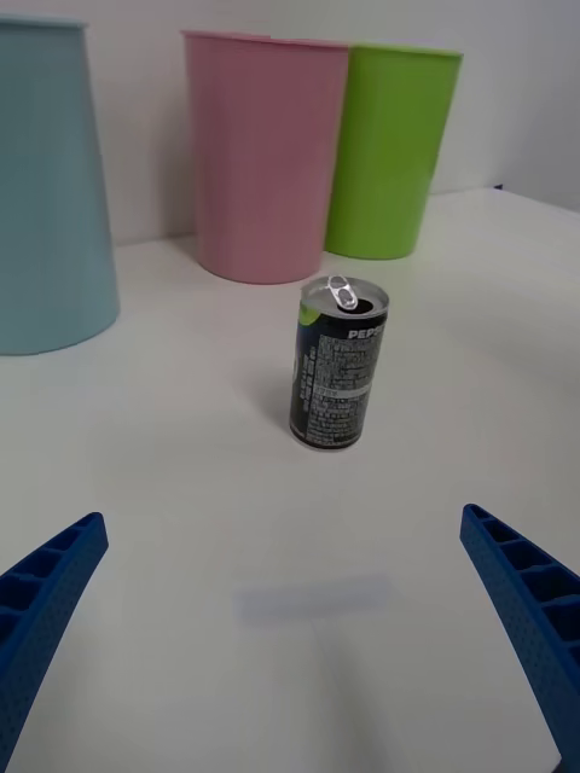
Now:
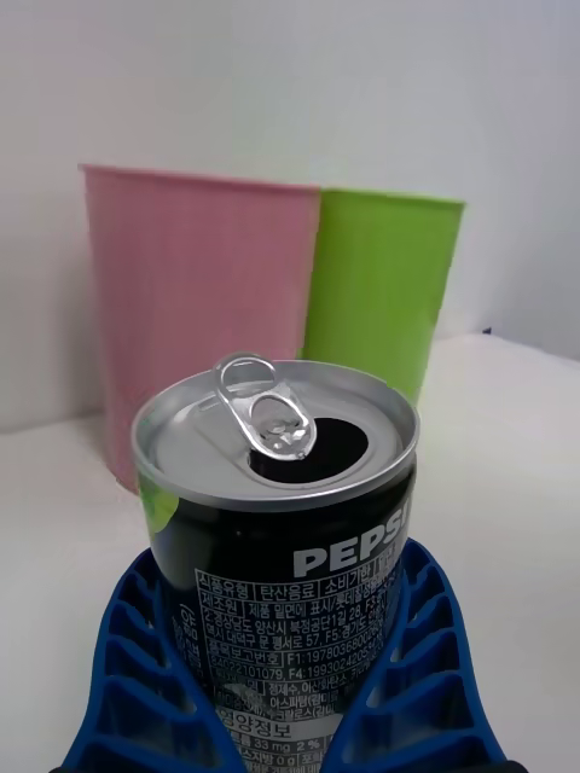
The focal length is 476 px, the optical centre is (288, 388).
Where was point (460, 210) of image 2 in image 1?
[458, 62]
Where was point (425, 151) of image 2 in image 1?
[445, 5]
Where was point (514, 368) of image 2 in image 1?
[513, 213]
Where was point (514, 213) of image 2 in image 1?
[530, 65]
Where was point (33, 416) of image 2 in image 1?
[140, 235]
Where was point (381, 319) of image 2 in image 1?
[392, 153]
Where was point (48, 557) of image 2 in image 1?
[177, 303]
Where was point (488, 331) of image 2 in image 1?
[500, 187]
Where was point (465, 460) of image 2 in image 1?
[452, 267]
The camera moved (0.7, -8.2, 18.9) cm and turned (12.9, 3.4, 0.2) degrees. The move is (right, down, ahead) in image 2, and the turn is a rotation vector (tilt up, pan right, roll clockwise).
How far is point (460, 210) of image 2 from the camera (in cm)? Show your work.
Same point in image 1: (458, 62)
Lens distortion: small
Without the rotation = (458, 62) rotated by (-12.9, -3.4, -0.2) degrees = (409, 204)
Parallax in x = 409 - 460 = -51 px
Pixels from centre = 409 - 288 = 121 px
Depth = (focal length * move right - pixels from centre * move ahead) / parallax = (476 * 0.7 - 121 * 18.9) / (-51) = (333.2 - 2286.9) / (-51) = -1953.7 / (-51) = 38.3 cm
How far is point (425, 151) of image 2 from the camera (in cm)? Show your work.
Same point in image 1: (445, 5)
Lens distortion: small
Without the rotation = (445, 5) rotated by (-12.9, -3.4, -0.2) degrees = (395, 161)
Parallax in x = 395 - 425 = -30 px
Pixels from centre = 395 - 288 = 107 px
Depth = (focal length * move right - pixels from centre * move ahead) / parallax = (476 * 0.7 - 107 * 18.9) / (-30) = (333.2 - 2022.3) / (-30) = -1689.1 / (-30) = 56.3 cm
